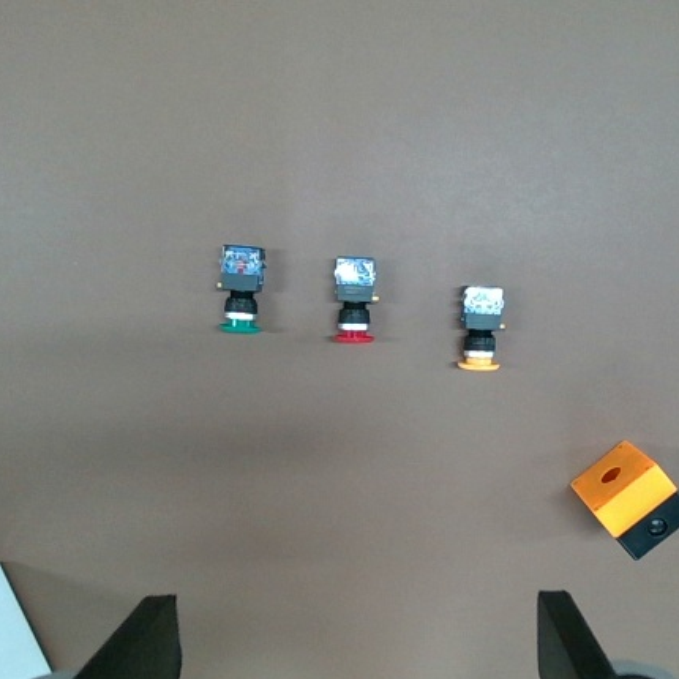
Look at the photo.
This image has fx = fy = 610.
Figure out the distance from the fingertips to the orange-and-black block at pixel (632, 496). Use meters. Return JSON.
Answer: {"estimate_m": 0.442}
